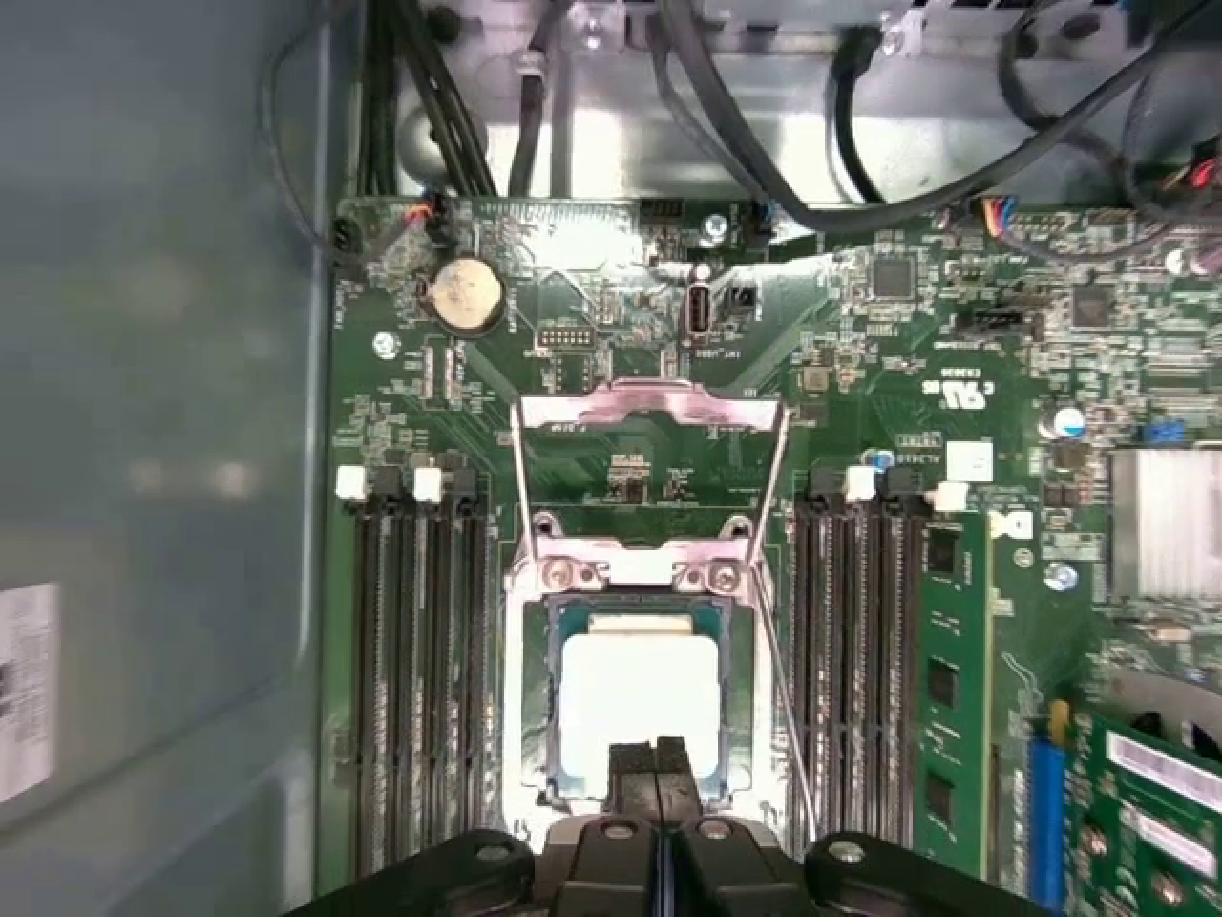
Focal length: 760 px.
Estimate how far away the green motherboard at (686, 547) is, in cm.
21.8
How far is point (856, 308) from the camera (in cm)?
21.9
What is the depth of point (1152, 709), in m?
0.177
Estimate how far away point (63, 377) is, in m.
0.116
